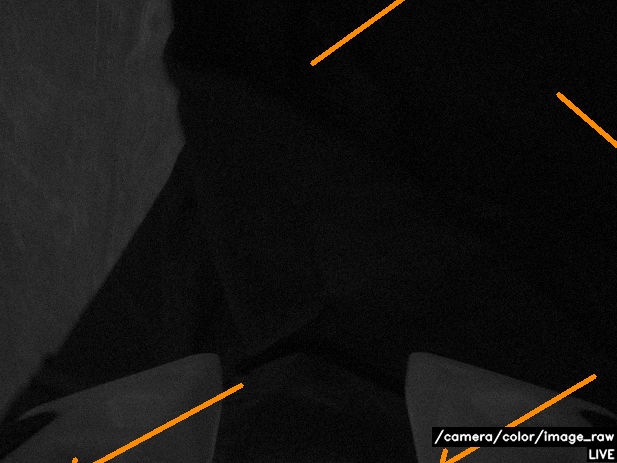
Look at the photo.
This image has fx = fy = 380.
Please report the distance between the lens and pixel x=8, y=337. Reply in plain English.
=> Roughly 32.9 cm from the viewpoint.
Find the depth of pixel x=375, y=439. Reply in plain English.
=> The depth is 15.9 cm.
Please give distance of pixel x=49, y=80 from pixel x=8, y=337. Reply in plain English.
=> They're about 25.1 cm apart.
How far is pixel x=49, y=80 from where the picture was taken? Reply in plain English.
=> It's about 20.2 cm away.
